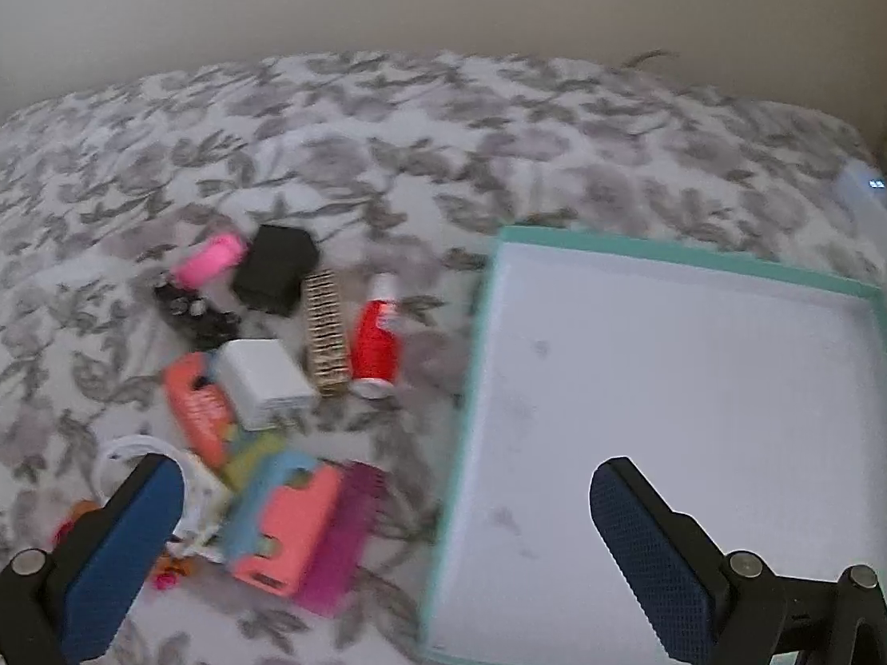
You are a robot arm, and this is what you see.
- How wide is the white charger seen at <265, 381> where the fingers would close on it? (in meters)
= 0.041
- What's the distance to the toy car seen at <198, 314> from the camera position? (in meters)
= 0.279
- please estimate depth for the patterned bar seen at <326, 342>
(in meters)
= 0.276
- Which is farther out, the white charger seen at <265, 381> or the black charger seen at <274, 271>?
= black charger
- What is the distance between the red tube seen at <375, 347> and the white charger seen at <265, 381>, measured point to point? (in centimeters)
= 6.0
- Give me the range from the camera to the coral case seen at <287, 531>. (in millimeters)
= 212
